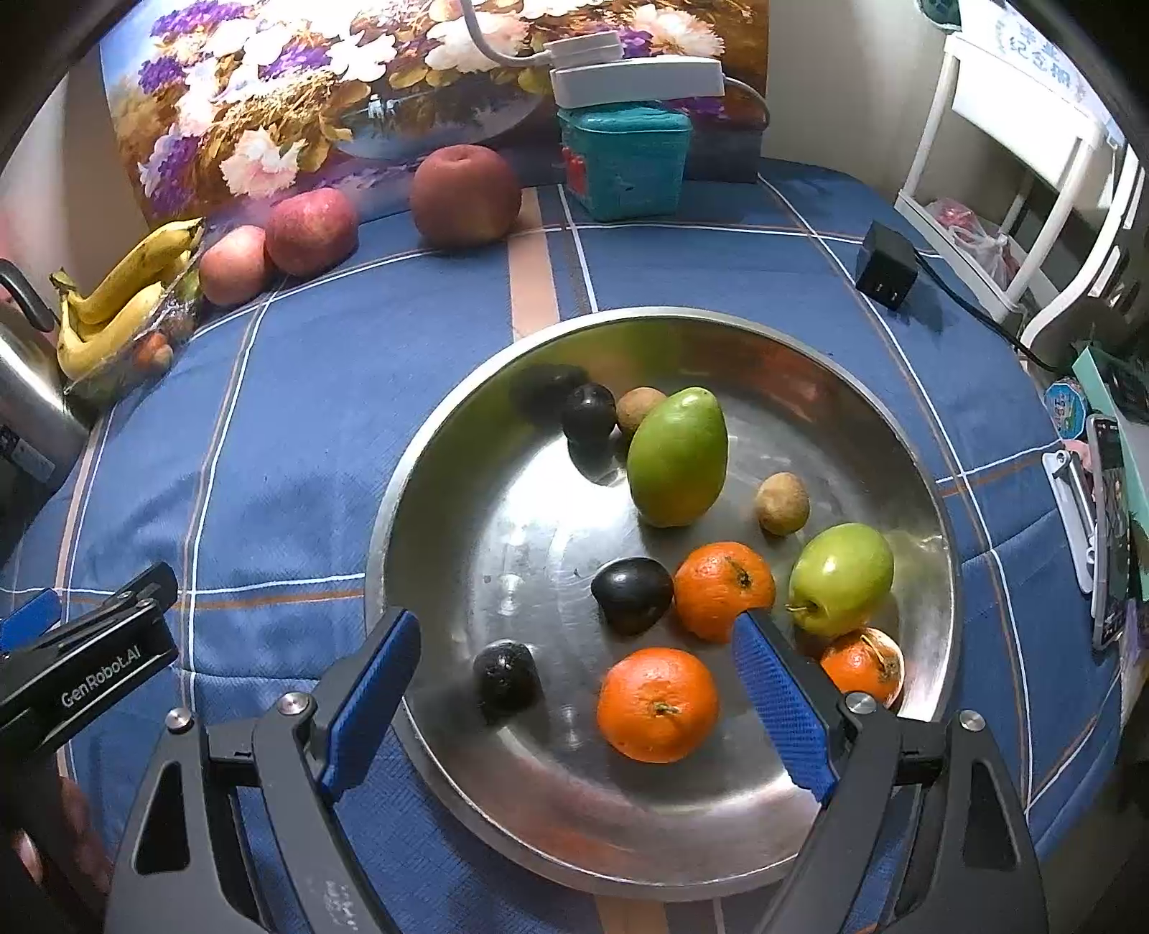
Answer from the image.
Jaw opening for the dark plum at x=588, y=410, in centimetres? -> 2.3 cm
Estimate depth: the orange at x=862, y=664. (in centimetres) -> 12.3 cm
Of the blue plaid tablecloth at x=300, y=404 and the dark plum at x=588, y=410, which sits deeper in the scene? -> The blue plaid tablecloth
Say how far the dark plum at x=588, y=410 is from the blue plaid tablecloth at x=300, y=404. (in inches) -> 6.5 in
